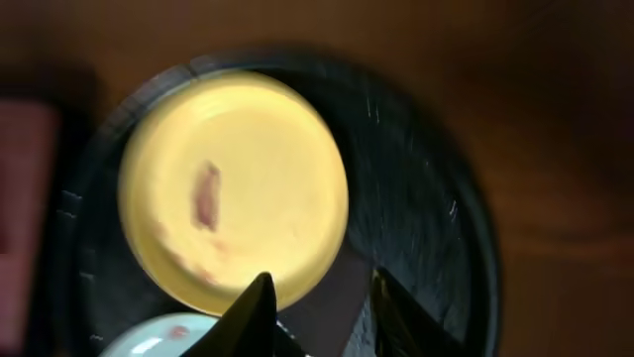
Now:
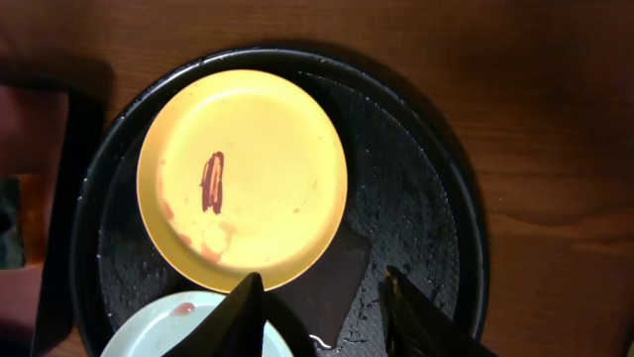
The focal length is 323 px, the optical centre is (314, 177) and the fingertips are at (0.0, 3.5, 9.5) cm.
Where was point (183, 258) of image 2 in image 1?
[175, 278]
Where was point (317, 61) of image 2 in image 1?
[317, 69]
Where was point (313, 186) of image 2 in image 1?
[313, 204]
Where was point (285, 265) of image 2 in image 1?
[283, 286]
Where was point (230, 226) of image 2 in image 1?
[226, 245]
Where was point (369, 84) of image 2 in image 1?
[372, 94]
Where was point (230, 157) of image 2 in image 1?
[226, 173]
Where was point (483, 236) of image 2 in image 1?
[495, 258]
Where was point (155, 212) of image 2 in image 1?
[146, 230]
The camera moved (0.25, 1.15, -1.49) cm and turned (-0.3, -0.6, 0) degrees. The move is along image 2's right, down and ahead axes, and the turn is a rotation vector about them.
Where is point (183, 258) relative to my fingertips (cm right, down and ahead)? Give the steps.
In image 1: (175, 278)
Lens distortion: small
Corrected for the turn = (175, 278) rotated by (0.3, 0.6, 0) degrees = (179, 276)
Parallax in y = 276 - 258 = 18 px
Pixels from centre = 276 - 177 = 99 px
Depth = (focal length · move down - pixels from centre · move ahead) / parallax = (323 · 1.15 - 99 · (-1.49)) / 18 = (371.45 - (-147.51)) / 18 = 518.96 / 18 = 28.8 cm
Right of the camera = (x - centre x) · depth / focal length = (183 - 314) · 28.8 / 323 = -11.7 cm
Down from the camera = (y - centre y) · depth / focal length = (258 - 177) · 28.8 / 323 = 7.2 cm
Offset = (right, down, depth) - fingertips = (-11.7, 7.2, 28.8) - (0.0, 3.5, 9.5) = (-11.7, 3.7, 19.3) cm
Is that point where the fingertips would close? no
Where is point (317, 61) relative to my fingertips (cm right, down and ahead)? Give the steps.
In image 1: (317, 69)
Lens distortion: small
Corrected for the turn = (317, 69) rotated by (0.3, 0.6, 0) degrees = (320, 67)
Parallax in y = 67 - 61 = 6 px, too small to triangulate
Depth ≈ 26.4 cm
Right of the camera = (x - centre x) · depth / focal length = (317 - 314) · 26.4 / 323 = 0.2 cm
Down from the camera = (y - centre y) · depth / focal length = (61 - 177) · 26.4 / 323 = -9.5 cm
Offset = (right, down, depth) - fingertips = (0.2, -9.5, 26.4) - (0.0, 3.5, 9.5) = (0.2, -13.0, 16.9) cm
Is that point where the fingertips would close? no
